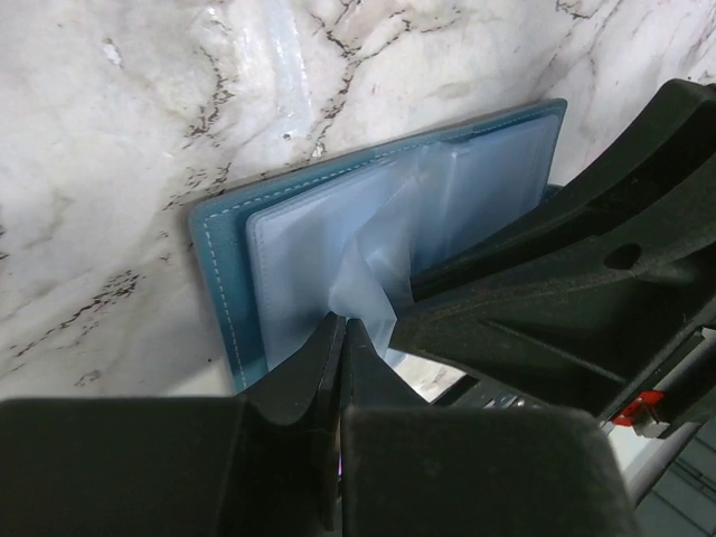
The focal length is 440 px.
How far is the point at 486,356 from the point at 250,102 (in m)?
0.110

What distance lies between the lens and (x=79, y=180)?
91 mm

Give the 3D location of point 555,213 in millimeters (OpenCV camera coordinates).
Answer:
(64, -20, 144)

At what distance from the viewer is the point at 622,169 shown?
134mm

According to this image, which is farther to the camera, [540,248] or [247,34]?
[540,248]

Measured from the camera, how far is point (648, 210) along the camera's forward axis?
118 millimetres

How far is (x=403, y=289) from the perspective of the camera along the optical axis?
0.520 feet

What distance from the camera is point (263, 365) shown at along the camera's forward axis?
0.149m

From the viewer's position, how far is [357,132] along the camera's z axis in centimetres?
12.9

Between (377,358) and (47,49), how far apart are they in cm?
8.9

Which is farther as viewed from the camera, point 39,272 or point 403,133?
point 403,133

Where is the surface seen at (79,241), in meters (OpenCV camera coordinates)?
(-0.062, -0.007, 0.096)

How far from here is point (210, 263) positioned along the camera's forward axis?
0.116 metres

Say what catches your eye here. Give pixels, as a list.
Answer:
- clear plastic sleeve (375, 270)

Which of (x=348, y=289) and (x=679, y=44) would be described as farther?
(x=679, y=44)

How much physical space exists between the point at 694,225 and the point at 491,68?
82mm

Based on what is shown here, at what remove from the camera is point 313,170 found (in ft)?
0.403

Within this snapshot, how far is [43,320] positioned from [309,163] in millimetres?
76
